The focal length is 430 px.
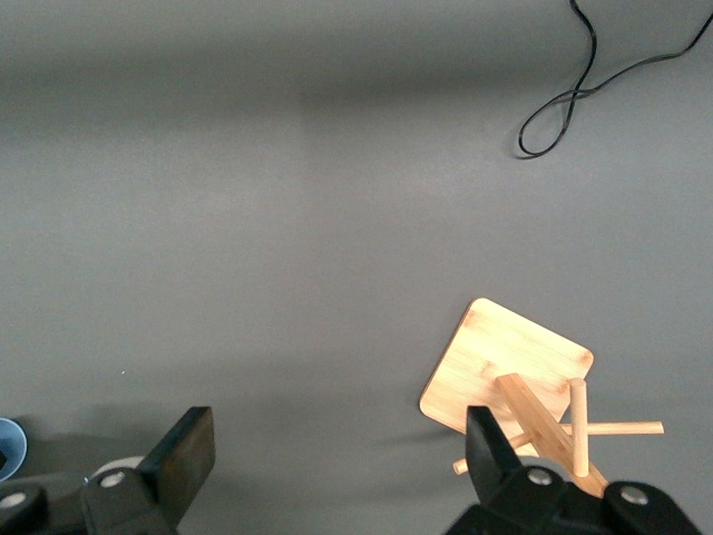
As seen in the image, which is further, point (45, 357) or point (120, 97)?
point (45, 357)

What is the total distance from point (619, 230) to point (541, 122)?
0.516 feet

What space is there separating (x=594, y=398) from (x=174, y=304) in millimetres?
536

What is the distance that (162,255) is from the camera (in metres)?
0.541

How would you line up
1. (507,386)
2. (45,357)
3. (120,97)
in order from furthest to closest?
(45,357)
(120,97)
(507,386)

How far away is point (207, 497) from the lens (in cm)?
56.9

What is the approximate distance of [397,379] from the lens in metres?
0.538

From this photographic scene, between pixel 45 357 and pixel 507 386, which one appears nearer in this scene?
pixel 507 386

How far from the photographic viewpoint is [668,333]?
20.17 inches

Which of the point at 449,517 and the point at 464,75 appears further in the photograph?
the point at 449,517

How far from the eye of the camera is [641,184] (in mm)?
498

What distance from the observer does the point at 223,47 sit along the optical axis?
513mm

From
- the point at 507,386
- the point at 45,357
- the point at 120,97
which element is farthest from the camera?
the point at 45,357

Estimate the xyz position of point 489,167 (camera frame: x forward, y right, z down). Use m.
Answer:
(0.507, 0.153, -0.120)

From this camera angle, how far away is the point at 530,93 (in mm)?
497

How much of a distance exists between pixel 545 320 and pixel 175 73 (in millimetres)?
539

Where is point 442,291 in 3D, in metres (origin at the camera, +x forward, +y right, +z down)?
(0.524, 0.101, 0.027)

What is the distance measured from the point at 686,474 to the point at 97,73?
2.879 ft

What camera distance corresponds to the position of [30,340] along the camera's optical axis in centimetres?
56.3

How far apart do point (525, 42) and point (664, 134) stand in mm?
192

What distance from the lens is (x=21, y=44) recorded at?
1.731 ft

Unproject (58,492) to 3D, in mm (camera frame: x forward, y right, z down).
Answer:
(581, -409, 303)

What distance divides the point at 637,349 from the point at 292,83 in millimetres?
524
